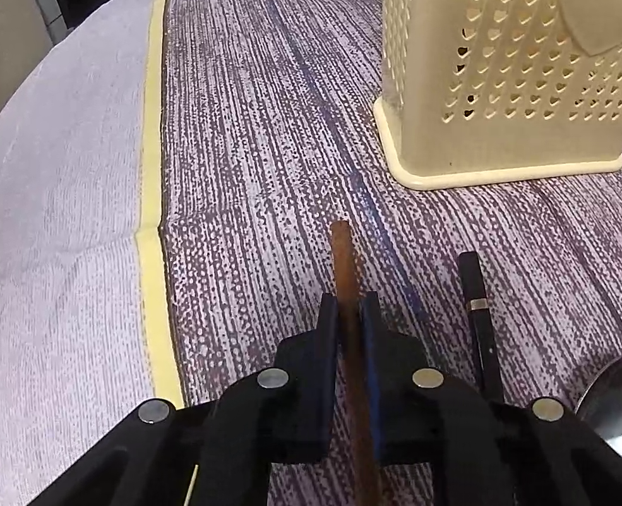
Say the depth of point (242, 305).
Approx. 137 millimeters.

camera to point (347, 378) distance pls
Approx. 118 millimeters.

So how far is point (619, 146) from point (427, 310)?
Approx. 130 millimeters.

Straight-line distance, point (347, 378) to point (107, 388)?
Approx. 87 millimeters.

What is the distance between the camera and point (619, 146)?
Approx. 140 millimeters.

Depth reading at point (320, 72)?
Approx. 200 millimeters.

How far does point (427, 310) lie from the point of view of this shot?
Approx. 130 millimeters.

